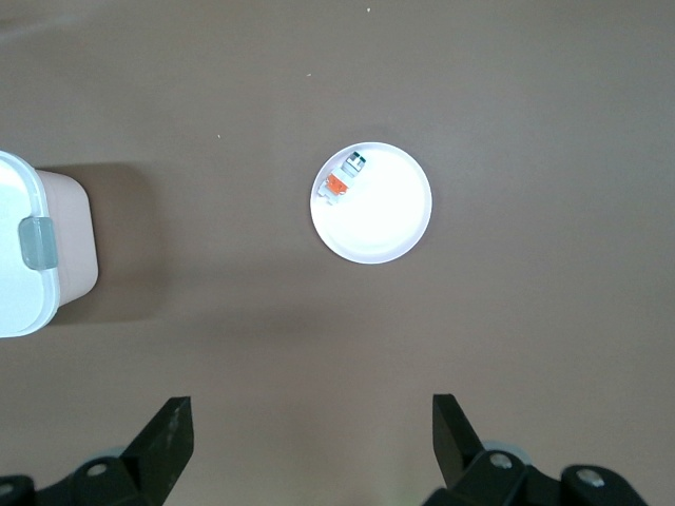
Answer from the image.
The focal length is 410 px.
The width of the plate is 0.186 meters.
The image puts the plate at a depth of 0.639 meters.
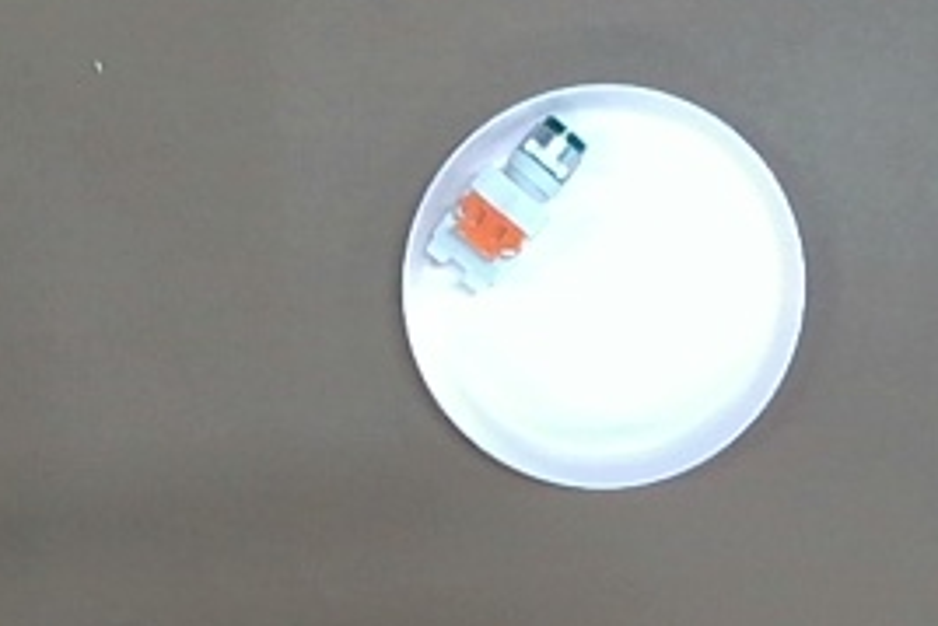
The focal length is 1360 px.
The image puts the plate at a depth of 0.638 meters.
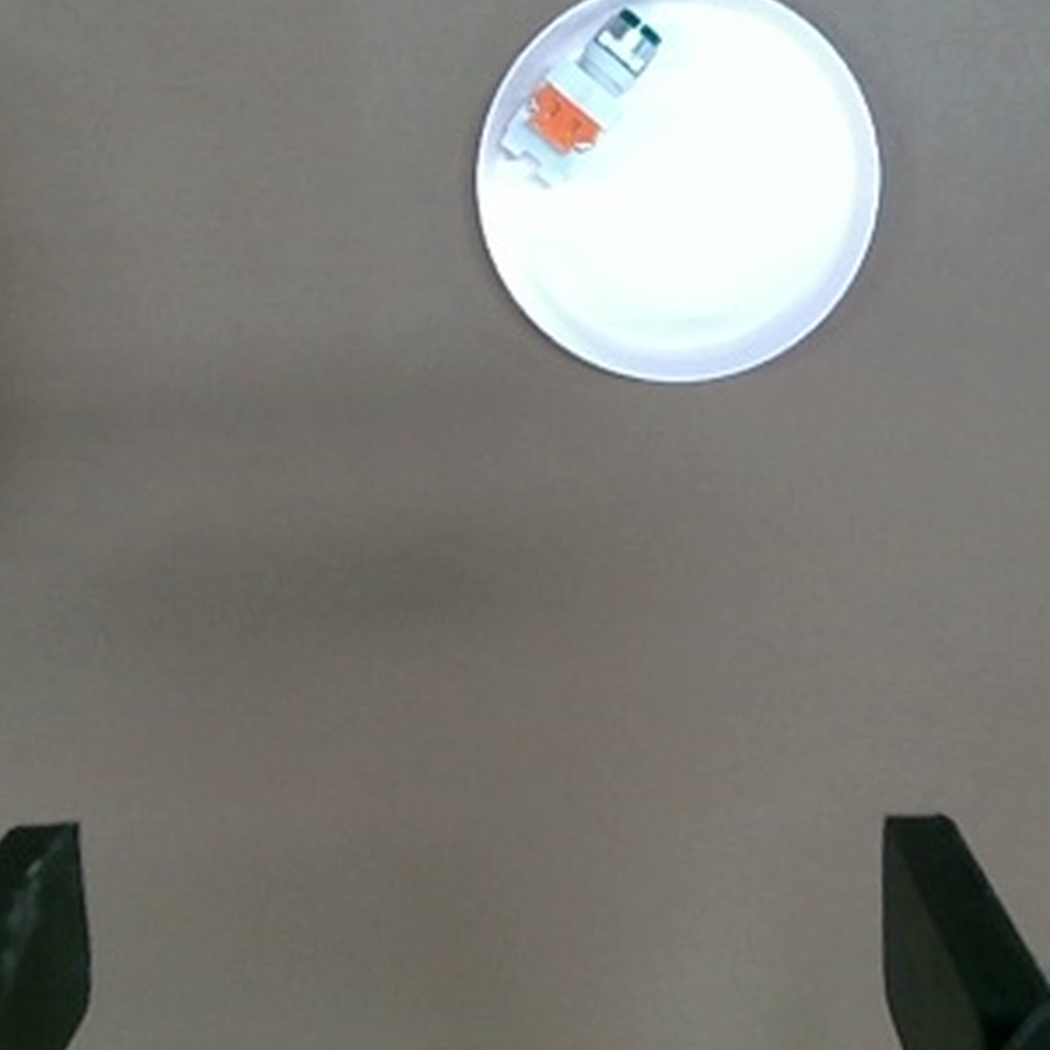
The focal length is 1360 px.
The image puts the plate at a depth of 0.639 meters.
